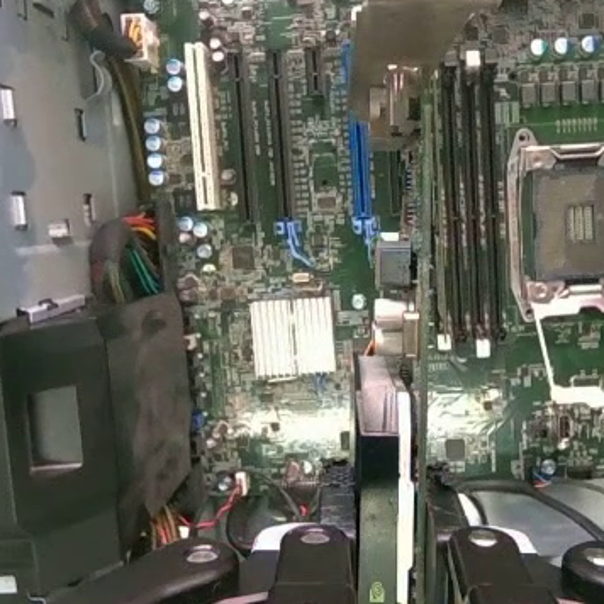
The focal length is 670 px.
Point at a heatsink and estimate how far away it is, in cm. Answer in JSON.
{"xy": [290, 329], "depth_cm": 36.5}
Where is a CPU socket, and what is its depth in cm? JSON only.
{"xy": [584, 245], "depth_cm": 35.7}
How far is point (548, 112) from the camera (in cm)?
35.2
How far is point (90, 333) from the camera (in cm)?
25.0
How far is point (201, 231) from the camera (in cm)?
35.6
